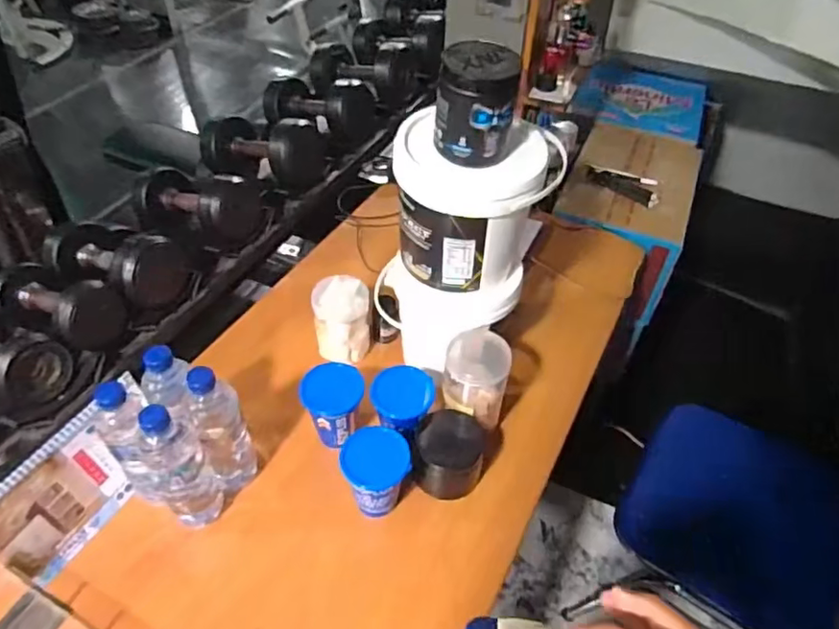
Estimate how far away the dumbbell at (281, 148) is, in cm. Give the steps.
Edges: (200, 151), (326, 156)
Physical size ~ 28.1 cm
Size in pixels = sqrt((326 - 200)**2 + (156 - 151)**2) = 126 px
Focal length ~ 580 px
Depth = focal length * physical size / size in pixels = 580 * 28.1 / 126 = 129.3 cm
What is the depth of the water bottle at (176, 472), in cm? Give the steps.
Edges: (146, 406), (209, 523)
Physical size ~ 16.9 cm
Size in pixels = sqrt((209 - 146)**2 + (523 - 406)**2) = 133 px
Depth = focal length * physical size / size in pixels = 580 * 16.9 / 133 = 73.7 cm
